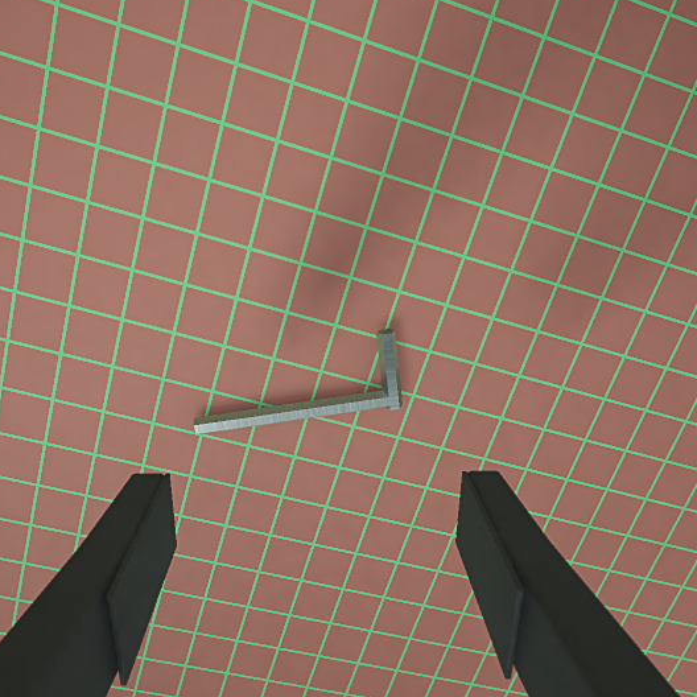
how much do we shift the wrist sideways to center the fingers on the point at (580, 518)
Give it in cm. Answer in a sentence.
The off-center distance of the point at (580, 518) from the gripper centerline is 9 cm to the right.
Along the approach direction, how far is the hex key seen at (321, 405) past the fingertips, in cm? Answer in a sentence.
To be level with the hex key seen at (321, 405), the gripper must still advance 5 cm.
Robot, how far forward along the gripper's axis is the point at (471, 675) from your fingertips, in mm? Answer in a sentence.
Projected onto the approach axis, the distance from the fingertips to the point at (471, 675) comes to 49 mm.
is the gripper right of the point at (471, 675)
no
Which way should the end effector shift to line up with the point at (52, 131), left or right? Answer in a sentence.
Relative to the gripper, the point at (52, 131) is on the left.
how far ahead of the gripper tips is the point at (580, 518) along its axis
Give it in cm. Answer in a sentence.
Measured along the approach axis, the fingertips are short of the point at (580, 518) by 5 cm.
